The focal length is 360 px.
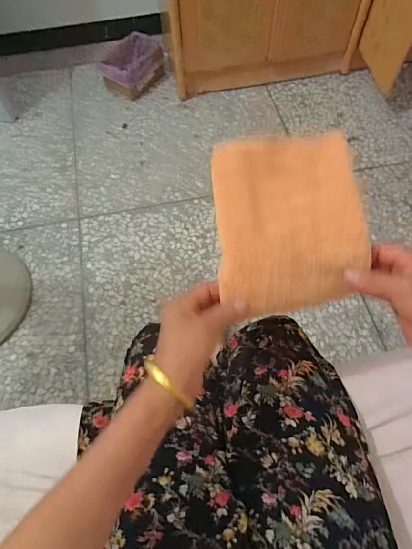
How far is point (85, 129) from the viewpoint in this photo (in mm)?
1522

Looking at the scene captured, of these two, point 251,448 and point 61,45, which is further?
point 61,45

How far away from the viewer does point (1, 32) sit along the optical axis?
4.638ft

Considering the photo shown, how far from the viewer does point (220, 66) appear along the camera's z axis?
1546 mm

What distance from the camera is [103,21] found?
171.4 centimetres

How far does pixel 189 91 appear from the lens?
1596 mm

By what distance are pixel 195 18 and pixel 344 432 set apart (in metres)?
1.495

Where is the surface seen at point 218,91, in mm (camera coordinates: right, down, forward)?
(57, -826, 1636)

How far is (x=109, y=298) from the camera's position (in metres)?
1.131

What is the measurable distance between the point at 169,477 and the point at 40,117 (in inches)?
63.68

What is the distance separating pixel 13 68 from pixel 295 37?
1189mm

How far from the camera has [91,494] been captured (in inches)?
10.75

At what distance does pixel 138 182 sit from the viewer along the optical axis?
1384 millimetres

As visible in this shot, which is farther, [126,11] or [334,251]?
[126,11]

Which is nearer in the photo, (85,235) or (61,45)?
(85,235)

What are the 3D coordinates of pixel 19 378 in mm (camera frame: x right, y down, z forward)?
(-527, 294, 1023)

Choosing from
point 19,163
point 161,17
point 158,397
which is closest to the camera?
point 158,397

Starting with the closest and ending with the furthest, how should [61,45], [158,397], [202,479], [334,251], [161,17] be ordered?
[158,397]
[334,251]
[202,479]
[61,45]
[161,17]

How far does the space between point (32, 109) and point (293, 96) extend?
116.0 cm

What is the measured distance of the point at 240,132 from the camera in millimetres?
1493

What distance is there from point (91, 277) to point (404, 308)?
1.009 metres

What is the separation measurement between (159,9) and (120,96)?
2.003ft

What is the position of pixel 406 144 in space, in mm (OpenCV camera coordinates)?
(808, -526, 1460)
